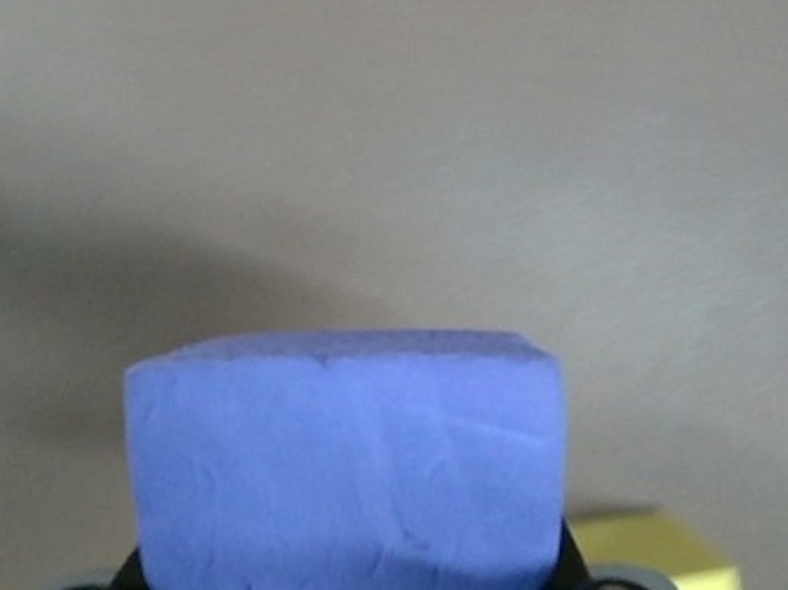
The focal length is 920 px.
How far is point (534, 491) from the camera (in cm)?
11.6
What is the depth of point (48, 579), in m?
0.29
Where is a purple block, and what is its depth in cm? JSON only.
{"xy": [351, 493], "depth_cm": 11.5}
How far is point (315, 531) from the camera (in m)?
0.12
